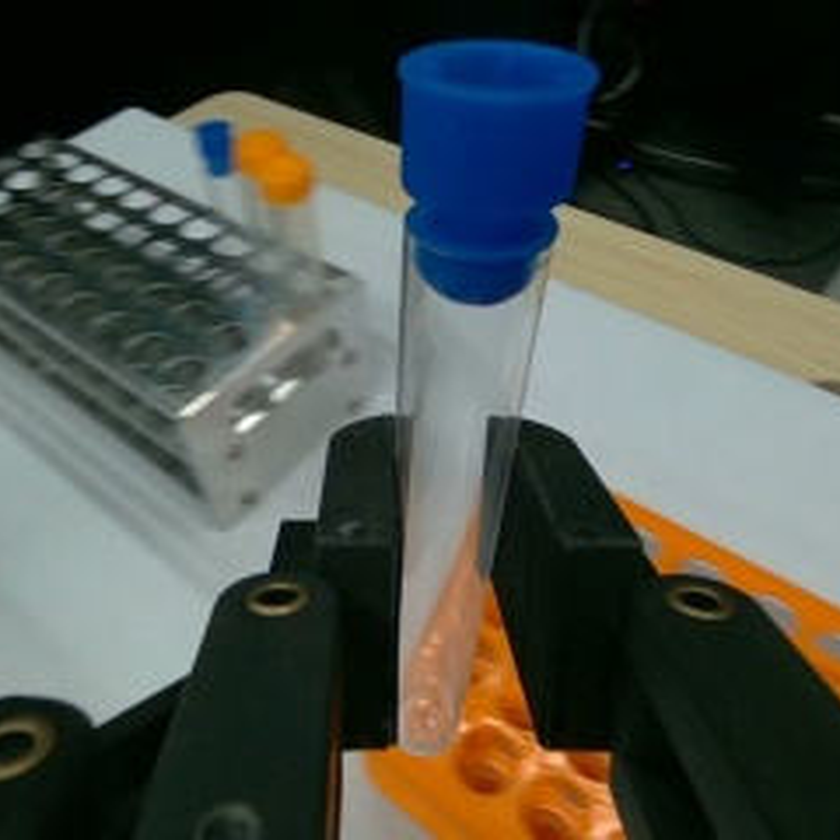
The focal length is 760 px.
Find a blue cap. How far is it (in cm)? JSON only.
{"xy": [509, 183], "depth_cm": 5.6}
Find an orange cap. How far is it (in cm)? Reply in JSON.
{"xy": [281, 176], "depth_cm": 28.2}
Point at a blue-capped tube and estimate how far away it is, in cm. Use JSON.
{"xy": [463, 173], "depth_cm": 5.6}
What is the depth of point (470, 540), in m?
0.082
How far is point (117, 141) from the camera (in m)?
0.571
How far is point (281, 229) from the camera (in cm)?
29.9
